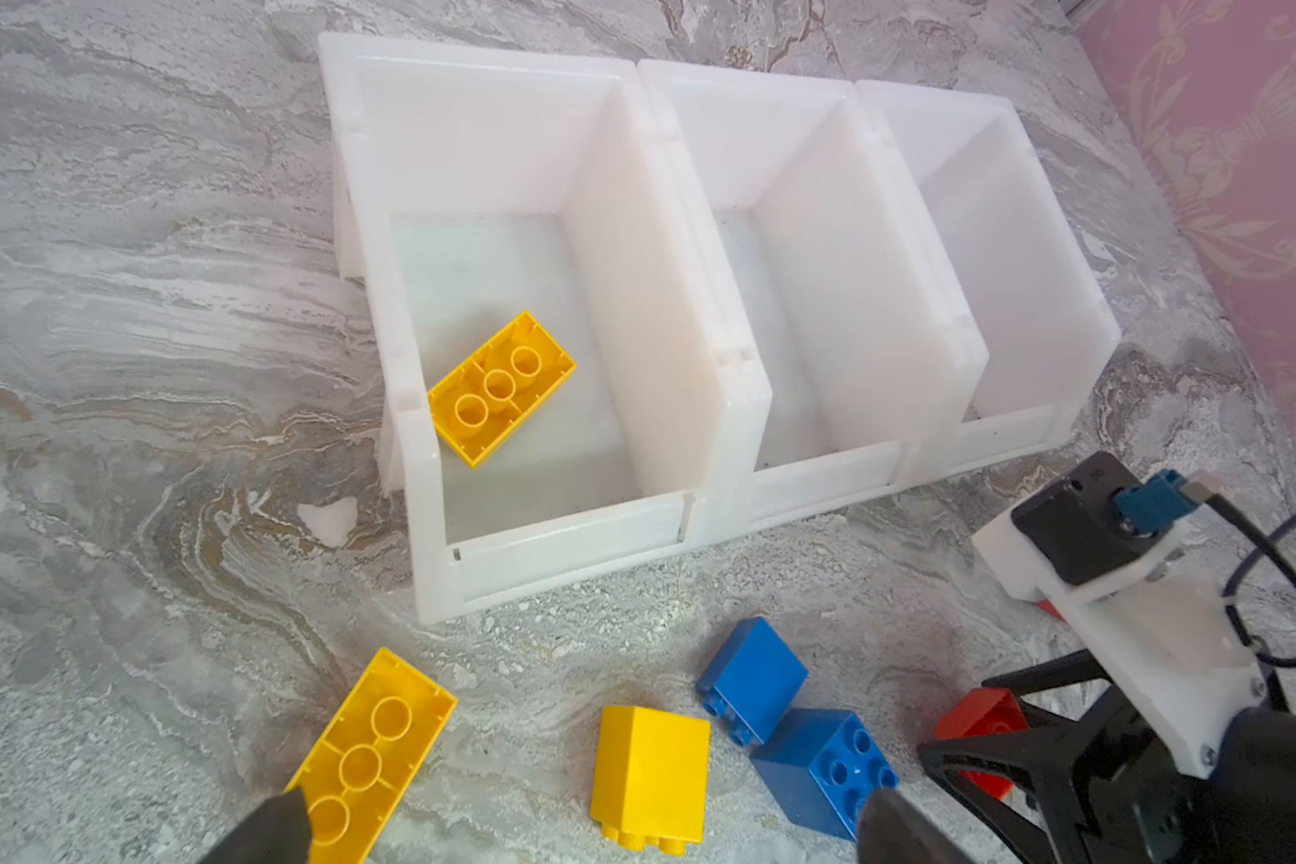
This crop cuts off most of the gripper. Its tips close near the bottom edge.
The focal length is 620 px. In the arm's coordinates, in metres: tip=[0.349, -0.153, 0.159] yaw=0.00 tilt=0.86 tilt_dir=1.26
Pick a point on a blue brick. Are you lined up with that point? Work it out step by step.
Blue brick: at (751, 681)
Going straight down, the gripper lands at: (439, 758)
Error right in the picture ≈ 0.125 m
Error up in the picture ≈ 0.026 m
Picture right, in the arm's axes = (cos(yaw), sin(yaw)) = (cos(0.00), sin(0.00)) = (1.000, 0.000)
Picture up, in the arm's axes = (-sin(yaw), cos(yaw)) = (0.000, 1.000)
Move = error right * picture right + error up * picture up = 0.125 * (1.000, 0.000) + 0.026 * (0.000, 1.000) = (0.125, 0.026) m
Target = tip + move = (0.349, -0.153) + (0.125, 0.026) = (0.474, -0.127) m
Length of the move = sqrt(0.125^2 + 0.026^2) = 0.128 m
Lined up (within 0.02 m)? 0.128 >= 0.02, so no
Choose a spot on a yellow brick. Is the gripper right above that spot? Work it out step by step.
Yellow brick: at (654, 746)
Going straight down, the gripper lands at: (439, 758)
Error right in the picture ≈ 0.071 m
Error up in the picture ≈ 0.004 m
Picture right, in the arm's axes = (cos(yaw), sin(yaw)) = (cos(0.00), sin(0.00)) = (1.000, 0.000)
Picture up, in the arm's axes = (-sin(yaw), cos(yaw)) = (0.000, 1.000)
Move = error right * picture right + error up * picture up = 0.071 * (1.000, 0.000) + 0.004 * (0.000, 1.000) = (0.071, 0.004) m
Target = tip + move = (0.349, -0.153) + (0.071, 0.004) = (0.420, -0.149) m
Length of the move = sqrt(0.071^2 + 0.004^2) = 0.071 m
Lined up (within 0.02 m)? 0.071 >= 0.02, so no
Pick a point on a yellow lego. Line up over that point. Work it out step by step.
Yellow lego: at (374, 746)
Going straight down, the gripper lands at: (439, 758)
Error right in the picture ≈ -0.025 m
Error up in the picture ≈ 0.005 m
Picture right, in the arm's axes = (cos(yaw), sin(yaw)) = (cos(0.00), sin(0.00)) = (1.000, 0.000)
Picture up, in the arm's axes = (-sin(yaw), cos(yaw)) = (0.000, 1.000)
Move = error right * picture right + error up * picture up = -0.025 * (1.000, 0.000) + 0.005 * (0.000, 1.000) = (-0.025, 0.005) m
Target = tip + move = (0.349, -0.153) + (-0.025, 0.005) = (0.324, -0.148) m
Length of the move = sqrt((-0.025)^2 + 0.005^2) = 0.025 m
Lined up before the move (within 0.02 m)? 0.025 >= 0.02, so no
